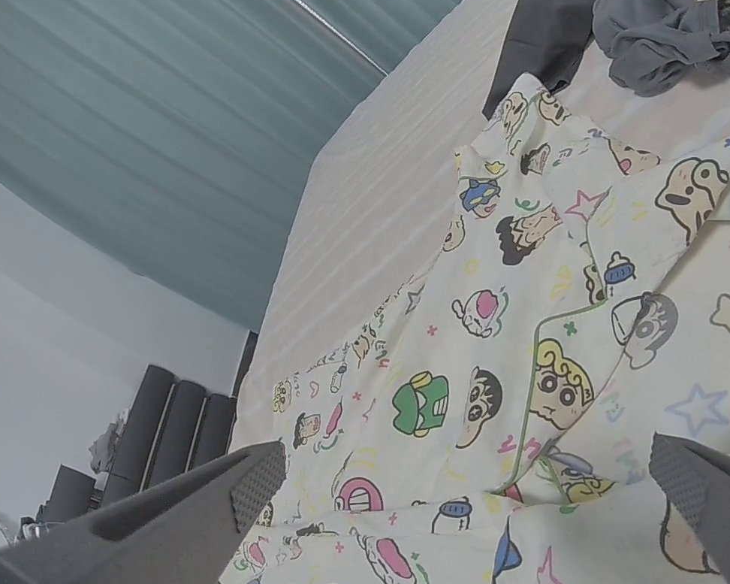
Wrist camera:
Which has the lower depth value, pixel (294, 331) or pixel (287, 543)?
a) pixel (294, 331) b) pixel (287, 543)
b)
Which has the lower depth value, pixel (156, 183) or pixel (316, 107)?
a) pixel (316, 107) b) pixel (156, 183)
a)
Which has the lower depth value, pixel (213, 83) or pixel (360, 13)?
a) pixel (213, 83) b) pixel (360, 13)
b)
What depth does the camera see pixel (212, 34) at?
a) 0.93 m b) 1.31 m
b)
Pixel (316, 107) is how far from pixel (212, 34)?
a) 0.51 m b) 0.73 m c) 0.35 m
a)
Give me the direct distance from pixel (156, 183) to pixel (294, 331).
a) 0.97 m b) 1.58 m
b)
